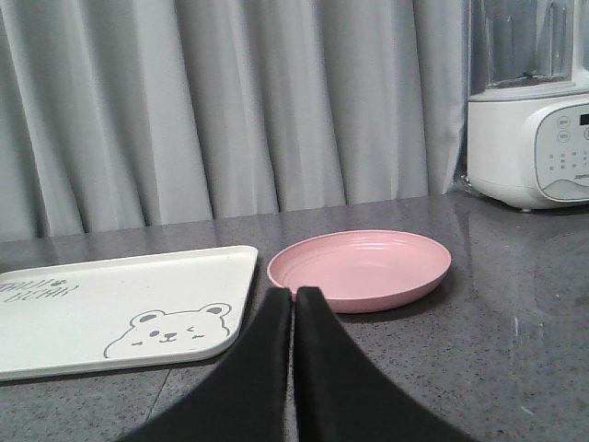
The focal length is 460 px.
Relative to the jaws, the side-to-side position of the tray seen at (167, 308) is 135 millimetres to the left.
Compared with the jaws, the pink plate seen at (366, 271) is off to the right.
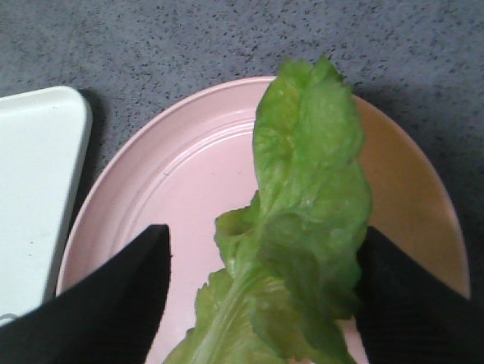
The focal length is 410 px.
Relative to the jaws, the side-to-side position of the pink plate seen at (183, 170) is 45 millimetres to the left.
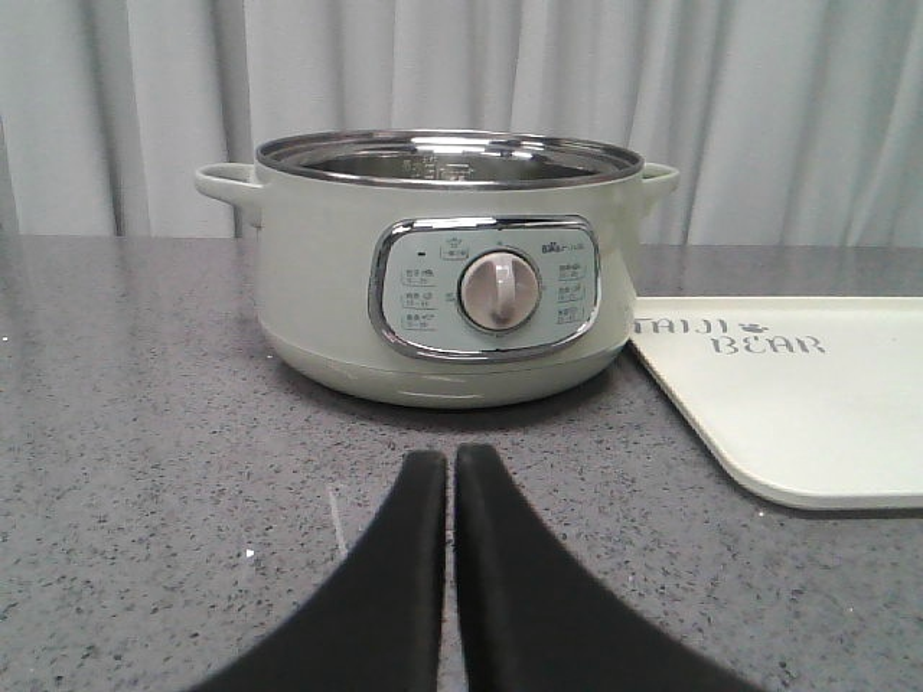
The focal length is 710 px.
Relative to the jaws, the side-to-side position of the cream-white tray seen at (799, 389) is 222 millimetres to the right.
